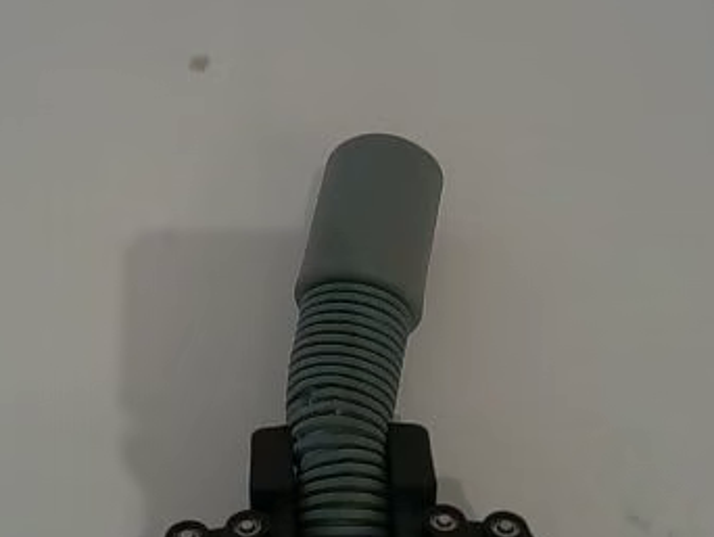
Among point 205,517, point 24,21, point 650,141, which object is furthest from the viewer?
point 24,21

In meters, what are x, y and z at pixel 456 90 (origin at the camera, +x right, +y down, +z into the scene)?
(0.023, -0.042, 0.203)

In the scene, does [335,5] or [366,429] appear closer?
[366,429]

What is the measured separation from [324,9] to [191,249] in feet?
0.26

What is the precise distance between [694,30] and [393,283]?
104 mm

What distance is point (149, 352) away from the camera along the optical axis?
170 mm

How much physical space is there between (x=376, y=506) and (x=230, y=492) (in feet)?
0.09

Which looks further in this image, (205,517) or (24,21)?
(24,21)

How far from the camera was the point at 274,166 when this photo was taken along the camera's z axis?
7.68 inches

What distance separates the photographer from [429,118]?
19.9 centimetres

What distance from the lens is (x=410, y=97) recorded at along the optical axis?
0.666 feet

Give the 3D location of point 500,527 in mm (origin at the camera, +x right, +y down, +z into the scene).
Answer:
(26, 47, 147)

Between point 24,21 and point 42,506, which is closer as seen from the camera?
point 42,506

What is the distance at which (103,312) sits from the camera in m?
0.18

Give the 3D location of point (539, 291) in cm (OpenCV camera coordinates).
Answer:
(3.7, 0.5, 17.0)

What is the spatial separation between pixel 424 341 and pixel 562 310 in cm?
2.8

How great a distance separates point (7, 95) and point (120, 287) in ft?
0.24

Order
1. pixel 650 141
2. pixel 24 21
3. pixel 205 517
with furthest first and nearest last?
pixel 24 21, pixel 650 141, pixel 205 517

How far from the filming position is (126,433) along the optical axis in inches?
6.37

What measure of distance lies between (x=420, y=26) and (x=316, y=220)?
0.07 m

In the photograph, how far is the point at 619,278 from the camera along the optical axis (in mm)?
171

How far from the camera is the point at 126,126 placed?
8.10 inches

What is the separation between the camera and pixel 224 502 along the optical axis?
0.16m
